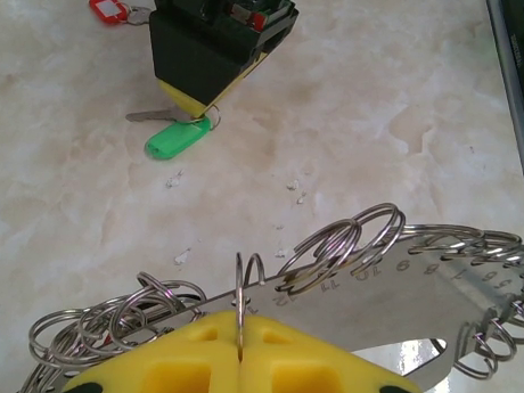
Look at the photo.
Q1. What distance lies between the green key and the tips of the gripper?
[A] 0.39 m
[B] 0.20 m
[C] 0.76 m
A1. B

